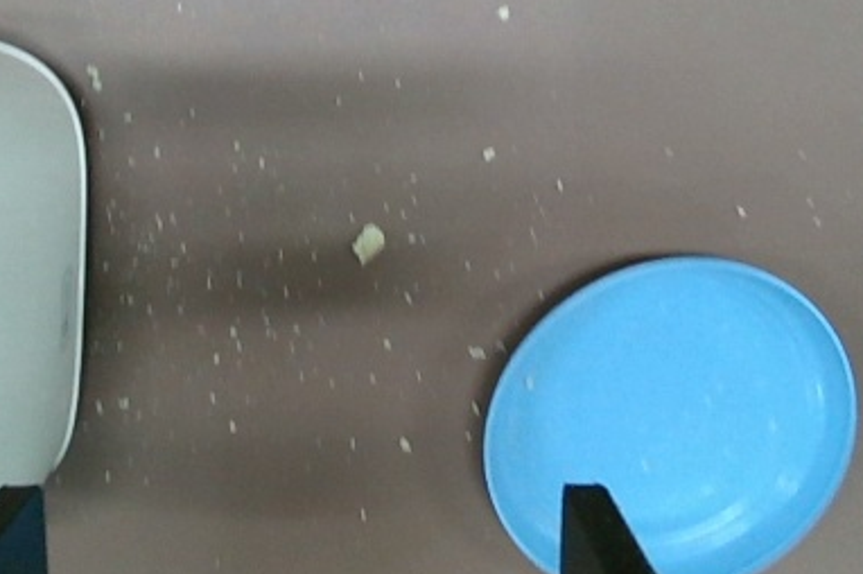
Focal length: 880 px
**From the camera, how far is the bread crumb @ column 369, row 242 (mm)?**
Around 444 mm

